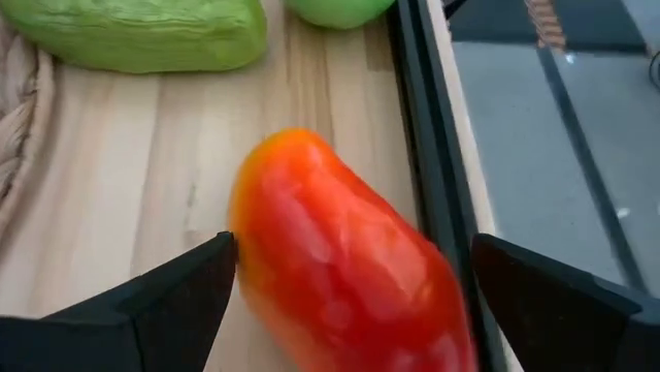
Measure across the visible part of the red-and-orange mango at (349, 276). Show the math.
Actual size ≈ 5.9 cm
Opposite edges: (283, 347), (403, 220)
Size in the image = √((403 − 283)² + (347 − 220)²) = 175 px
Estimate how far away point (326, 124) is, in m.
0.184
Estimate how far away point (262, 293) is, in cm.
11.0
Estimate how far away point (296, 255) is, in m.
0.101
